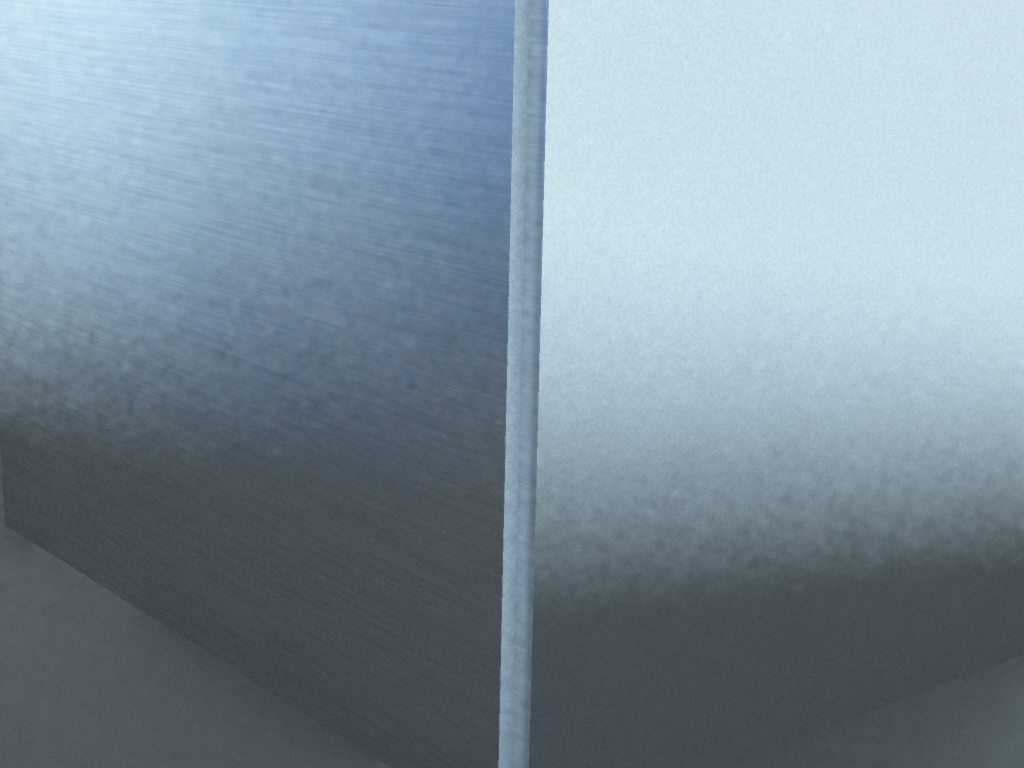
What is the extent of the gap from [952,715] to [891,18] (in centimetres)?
17.2

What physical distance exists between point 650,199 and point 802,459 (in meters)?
0.082

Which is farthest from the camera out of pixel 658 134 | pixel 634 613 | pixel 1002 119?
pixel 1002 119

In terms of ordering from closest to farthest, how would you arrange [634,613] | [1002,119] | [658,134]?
[658,134]
[634,613]
[1002,119]

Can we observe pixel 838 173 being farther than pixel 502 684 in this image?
Yes

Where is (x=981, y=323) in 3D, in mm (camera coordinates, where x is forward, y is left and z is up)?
(447, -116, 15)

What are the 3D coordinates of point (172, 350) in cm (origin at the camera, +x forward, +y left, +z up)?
(47.1, 8.8, 0.9)

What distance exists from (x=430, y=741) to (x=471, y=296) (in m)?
0.103

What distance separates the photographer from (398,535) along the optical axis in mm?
400

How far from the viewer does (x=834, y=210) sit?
1.327ft

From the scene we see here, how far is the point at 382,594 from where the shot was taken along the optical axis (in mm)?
408

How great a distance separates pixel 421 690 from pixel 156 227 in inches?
5.79

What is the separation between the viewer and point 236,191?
43.5 cm

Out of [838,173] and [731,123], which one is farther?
[838,173]

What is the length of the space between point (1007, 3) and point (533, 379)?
0.159 meters

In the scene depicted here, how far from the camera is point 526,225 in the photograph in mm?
356

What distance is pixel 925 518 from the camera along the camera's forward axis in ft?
1.474

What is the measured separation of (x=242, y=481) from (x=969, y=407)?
182mm

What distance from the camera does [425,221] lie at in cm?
37.6

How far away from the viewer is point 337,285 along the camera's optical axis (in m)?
0.405

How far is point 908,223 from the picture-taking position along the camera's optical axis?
422 millimetres

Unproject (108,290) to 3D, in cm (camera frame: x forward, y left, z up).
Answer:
(49.6, 11.1, 2.6)
